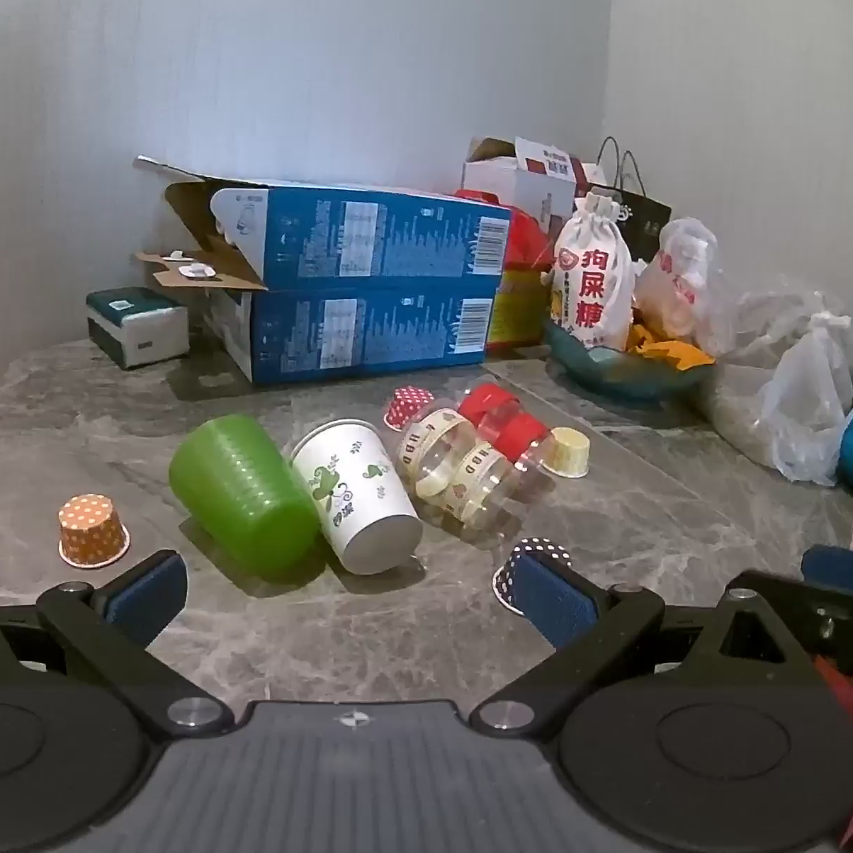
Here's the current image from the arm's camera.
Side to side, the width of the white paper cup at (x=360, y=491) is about 2 in.
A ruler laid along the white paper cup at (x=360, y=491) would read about 4 in.
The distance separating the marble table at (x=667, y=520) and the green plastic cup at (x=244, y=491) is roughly 13 in.
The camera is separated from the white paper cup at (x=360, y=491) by 12 in.
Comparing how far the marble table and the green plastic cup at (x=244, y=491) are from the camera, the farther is the marble table.
